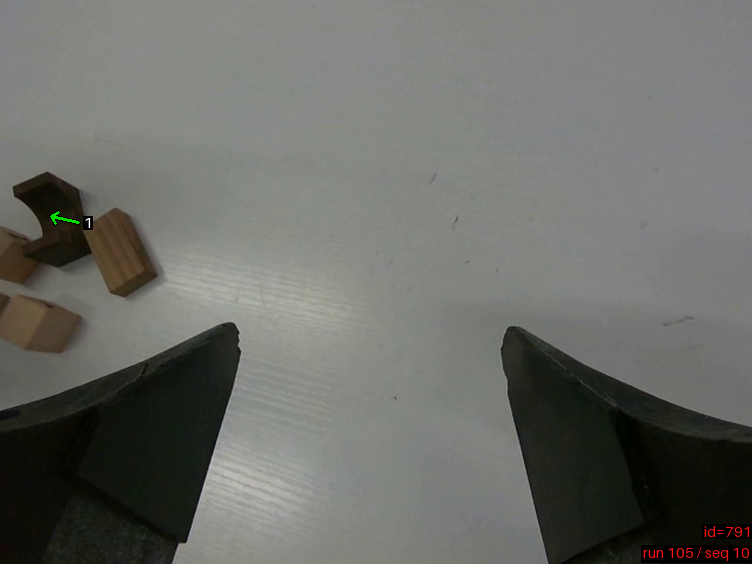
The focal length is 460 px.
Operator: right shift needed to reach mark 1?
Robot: no
